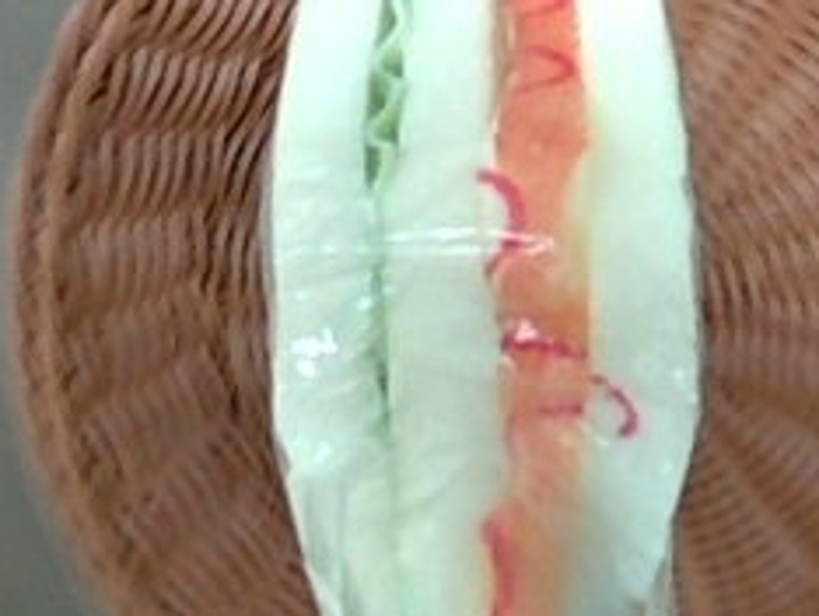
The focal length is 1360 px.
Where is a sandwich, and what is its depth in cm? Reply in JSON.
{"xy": [491, 372], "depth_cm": 14.7}
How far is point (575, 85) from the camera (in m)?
0.165
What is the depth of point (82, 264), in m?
0.341
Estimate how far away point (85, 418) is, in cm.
34.3
